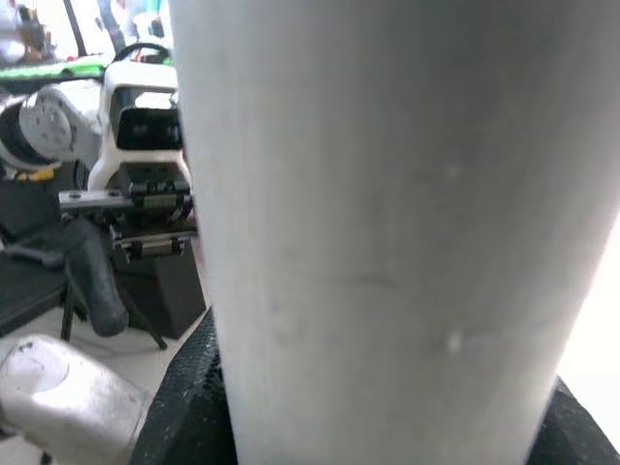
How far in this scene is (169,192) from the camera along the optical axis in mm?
231

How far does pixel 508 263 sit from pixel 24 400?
0.336 m

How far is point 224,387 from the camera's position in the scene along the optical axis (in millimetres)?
65

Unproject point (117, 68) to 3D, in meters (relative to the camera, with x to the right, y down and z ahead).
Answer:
(-0.109, -0.091, 0.222)

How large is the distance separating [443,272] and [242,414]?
39 mm

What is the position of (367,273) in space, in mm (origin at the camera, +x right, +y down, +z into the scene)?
(7, 6, 50)

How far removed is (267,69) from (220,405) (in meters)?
0.052

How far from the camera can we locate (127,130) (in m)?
0.220

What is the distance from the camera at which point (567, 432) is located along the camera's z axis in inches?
2.45

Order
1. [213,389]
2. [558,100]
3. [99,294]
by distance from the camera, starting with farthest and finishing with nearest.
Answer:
[99,294]
[213,389]
[558,100]

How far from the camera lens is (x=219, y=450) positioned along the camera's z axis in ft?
0.200

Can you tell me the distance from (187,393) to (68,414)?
292mm

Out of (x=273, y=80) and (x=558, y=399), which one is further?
(x=558, y=399)

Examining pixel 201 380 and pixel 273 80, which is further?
pixel 201 380

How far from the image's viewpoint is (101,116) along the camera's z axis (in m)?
0.232

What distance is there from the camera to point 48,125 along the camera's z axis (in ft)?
0.985

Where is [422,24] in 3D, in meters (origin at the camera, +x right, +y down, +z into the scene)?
(0.011, -0.020, 0.039)

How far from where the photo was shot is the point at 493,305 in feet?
0.167

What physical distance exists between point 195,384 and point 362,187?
0.141 feet

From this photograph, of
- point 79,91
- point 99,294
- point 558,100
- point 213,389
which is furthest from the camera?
point 79,91

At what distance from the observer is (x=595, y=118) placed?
0.043m

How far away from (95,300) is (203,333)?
0.142 meters
